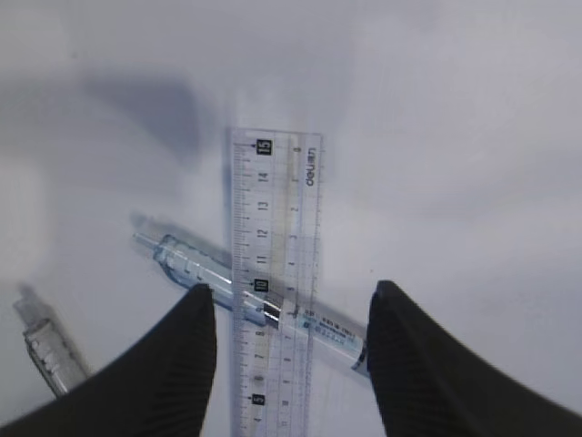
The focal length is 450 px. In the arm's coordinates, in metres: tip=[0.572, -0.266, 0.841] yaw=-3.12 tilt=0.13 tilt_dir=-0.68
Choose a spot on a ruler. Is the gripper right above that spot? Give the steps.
Ruler: at (275, 164)
Where the gripper would land: (297, 238)
Gap right in the picture ≈ -0.007 m
Gap up in the picture ≈ 0.027 m
Picture right, in the arm's axes = (cos(yaw), sin(yaw)) = (cos(-3.12), sin(-3.12)) = (-1.000, -0.022)
Picture up, in the arm's axes = (-sin(yaw), cos(yaw)) = (0.022, -1.000)
Move = gap right · picture right + gap up · picture up = -0.007 · (-1.000, -0.022) + 0.027 · (0.022, -1.000) = (0.008, -0.027) m
Goal = tip + move = (0.572, -0.266) + (0.008, -0.027) = (0.580, -0.293) m
Distance to move = √(0.008² + (-0.027)²) = 0.028 m
Lined up (within 0.02 m)? 0.028 ≥ 0.02, so no
